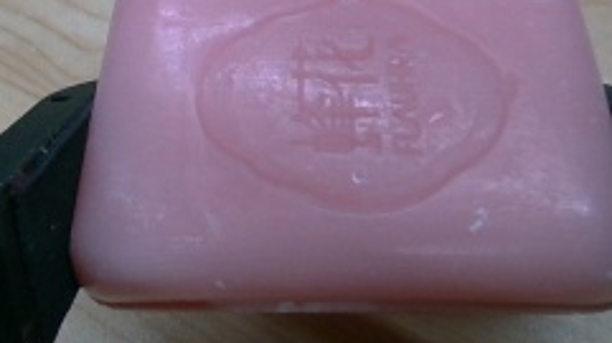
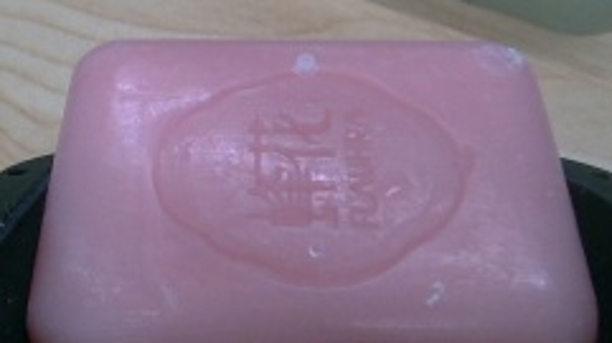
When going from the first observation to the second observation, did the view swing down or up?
up
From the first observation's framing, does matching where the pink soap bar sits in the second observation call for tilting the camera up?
yes
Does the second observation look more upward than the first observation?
yes
